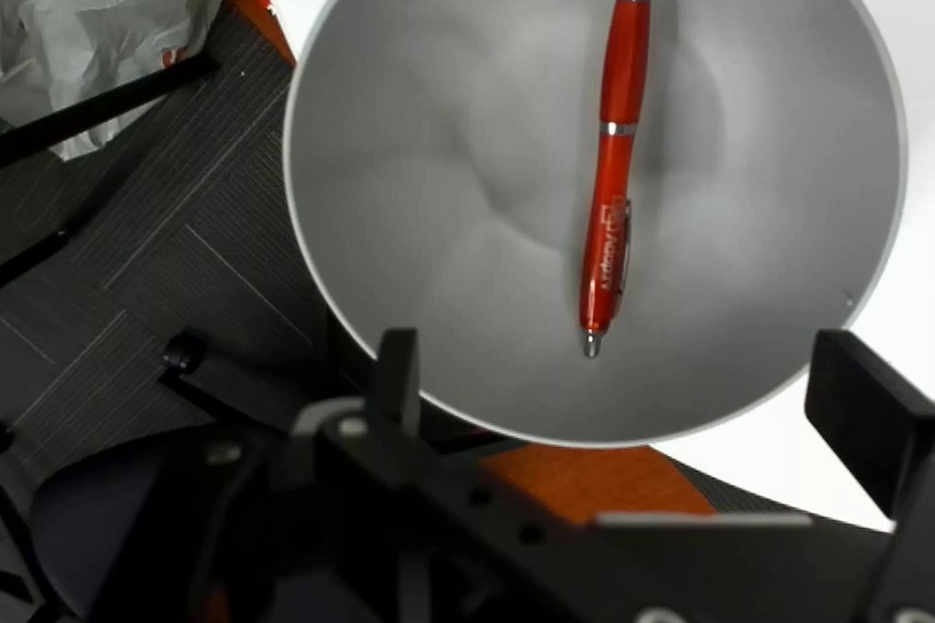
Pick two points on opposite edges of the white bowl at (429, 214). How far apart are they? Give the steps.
Real size ≈ 16.8 cm
Opposite edges: (286, 181), (904, 181)
Size in the image = 904 − 286 = 618 px
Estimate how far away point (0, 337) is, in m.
1.488
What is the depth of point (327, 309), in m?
1.286
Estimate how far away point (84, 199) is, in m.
1.284
